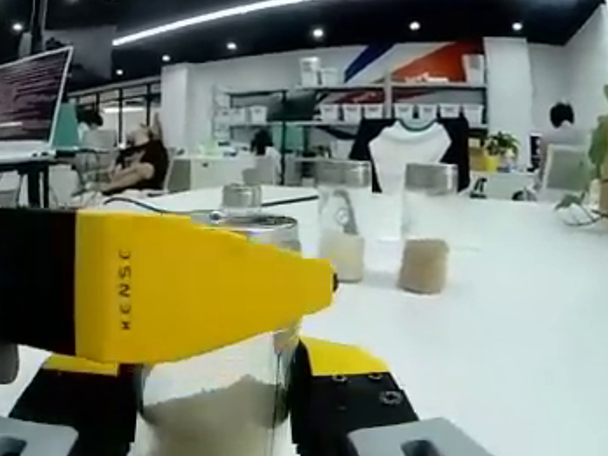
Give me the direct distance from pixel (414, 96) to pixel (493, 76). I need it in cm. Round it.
Around 120 cm.

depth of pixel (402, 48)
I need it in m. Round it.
Somewhere near 4.76 m.

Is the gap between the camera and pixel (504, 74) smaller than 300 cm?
no

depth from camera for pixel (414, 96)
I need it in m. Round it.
The depth is 4.72 m.

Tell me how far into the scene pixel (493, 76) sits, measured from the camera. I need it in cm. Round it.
The depth is 423 cm.

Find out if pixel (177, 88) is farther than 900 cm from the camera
no

